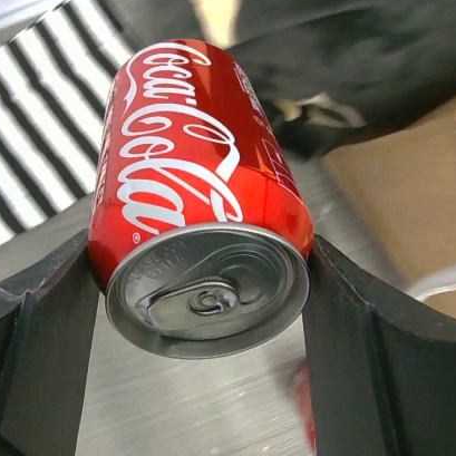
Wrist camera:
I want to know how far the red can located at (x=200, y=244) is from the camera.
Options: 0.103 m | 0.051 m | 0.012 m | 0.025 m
0.103 m
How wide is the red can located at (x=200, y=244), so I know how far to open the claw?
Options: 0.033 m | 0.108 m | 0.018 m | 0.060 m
0.060 m
